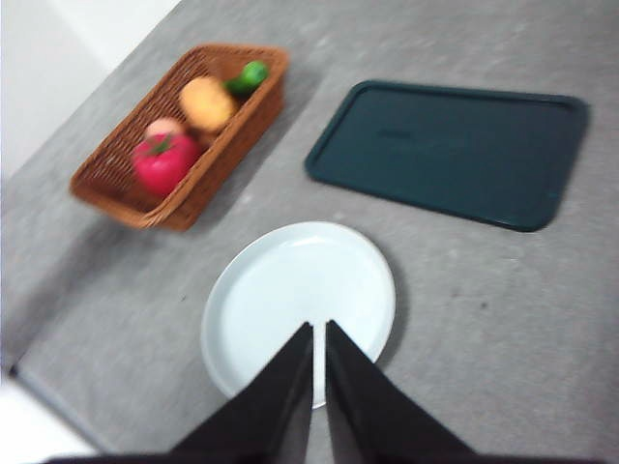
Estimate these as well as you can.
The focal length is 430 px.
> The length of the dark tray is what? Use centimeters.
26.5
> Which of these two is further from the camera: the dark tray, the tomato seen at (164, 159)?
tomato
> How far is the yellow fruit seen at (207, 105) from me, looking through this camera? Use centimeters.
55.0
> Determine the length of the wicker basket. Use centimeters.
28.6
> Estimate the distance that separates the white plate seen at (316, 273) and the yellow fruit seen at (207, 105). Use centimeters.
27.2
